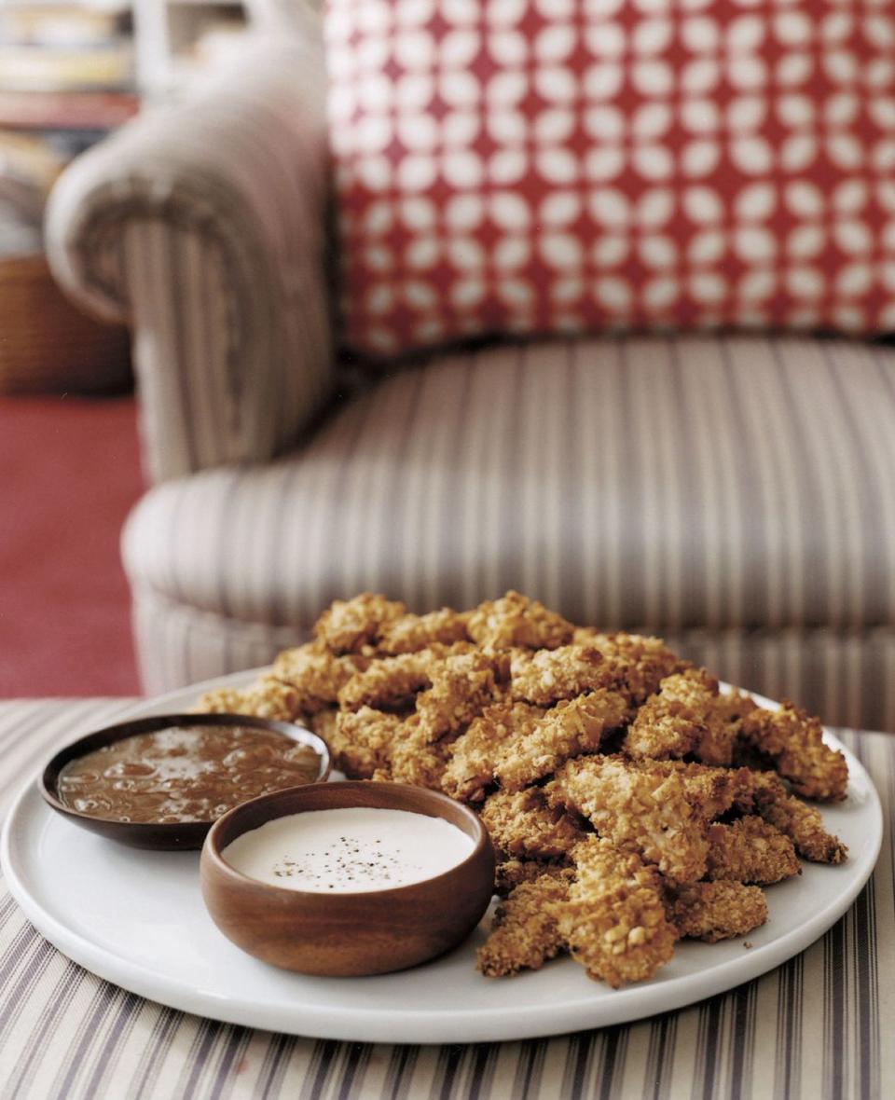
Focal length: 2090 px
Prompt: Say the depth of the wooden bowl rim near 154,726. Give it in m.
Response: About 0.971 m

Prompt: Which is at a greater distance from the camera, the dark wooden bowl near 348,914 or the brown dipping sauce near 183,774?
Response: The brown dipping sauce

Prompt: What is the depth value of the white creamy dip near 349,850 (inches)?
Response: About 33.4 in

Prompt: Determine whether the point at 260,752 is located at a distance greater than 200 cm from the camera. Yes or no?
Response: No

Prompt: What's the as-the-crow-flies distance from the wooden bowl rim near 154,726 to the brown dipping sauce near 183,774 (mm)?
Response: About 46 mm

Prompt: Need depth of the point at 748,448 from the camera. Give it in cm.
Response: About 141.2 cm

